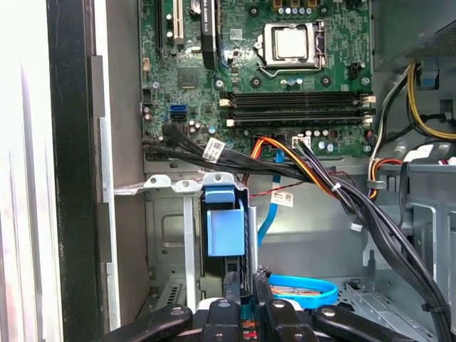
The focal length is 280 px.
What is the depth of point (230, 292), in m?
0.13
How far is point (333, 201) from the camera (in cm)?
32.4
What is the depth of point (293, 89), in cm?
29.8
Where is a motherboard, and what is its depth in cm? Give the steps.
Position in the image: (239, 71)
Endpoints: (142, 78), (370, 78)
Span in the image = 370 − 142 = 228 px
True span ≈ 24.2 cm
Depth = focal length × true span / span in the image = 280 × 24.2 / 228 = 29.7 cm
